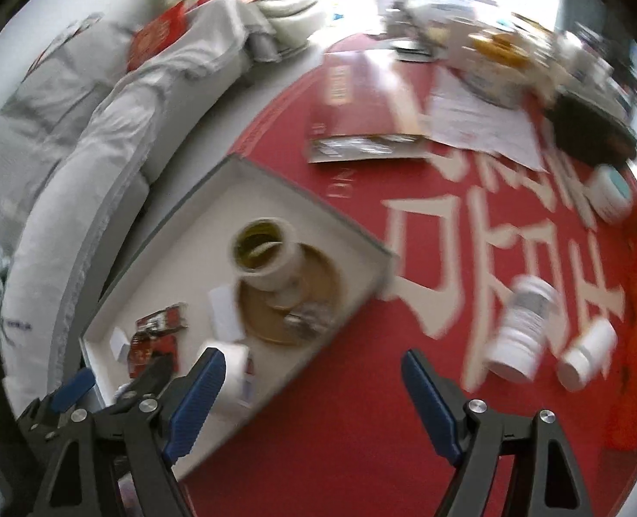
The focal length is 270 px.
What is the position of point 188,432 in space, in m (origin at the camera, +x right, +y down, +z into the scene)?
(-0.043, 0.056, 0.067)

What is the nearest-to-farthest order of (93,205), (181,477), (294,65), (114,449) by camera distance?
1. (114,449)
2. (181,477)
3. (93,205)
4. (294,65)

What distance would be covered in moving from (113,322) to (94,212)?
0.576 metres

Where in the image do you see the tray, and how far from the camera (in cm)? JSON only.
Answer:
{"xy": [281, 196], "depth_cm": 24.9}

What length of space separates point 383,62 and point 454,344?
0.402m

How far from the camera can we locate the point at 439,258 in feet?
0.666

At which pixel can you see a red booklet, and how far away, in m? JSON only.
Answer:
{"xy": [367, 101], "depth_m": 0.279}

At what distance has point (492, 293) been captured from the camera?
18.1cm

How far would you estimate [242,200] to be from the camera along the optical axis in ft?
0.882

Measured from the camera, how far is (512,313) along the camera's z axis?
15.1cm

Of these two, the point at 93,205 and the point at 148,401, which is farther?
the point at 93,205

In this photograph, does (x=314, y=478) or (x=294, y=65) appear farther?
(x=294, y=65)

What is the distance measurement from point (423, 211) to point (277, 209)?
0.446 ft

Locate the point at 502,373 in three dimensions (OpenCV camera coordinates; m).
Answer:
(0.132, 0.078, 0.144)

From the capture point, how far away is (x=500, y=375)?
14.9 centimetres

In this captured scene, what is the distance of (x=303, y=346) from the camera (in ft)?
0.619

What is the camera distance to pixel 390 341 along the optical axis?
7.21 inches

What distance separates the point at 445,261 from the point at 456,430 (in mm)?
161

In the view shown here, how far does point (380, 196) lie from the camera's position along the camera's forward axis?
24.0 cm

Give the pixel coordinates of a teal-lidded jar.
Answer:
(613, 192)
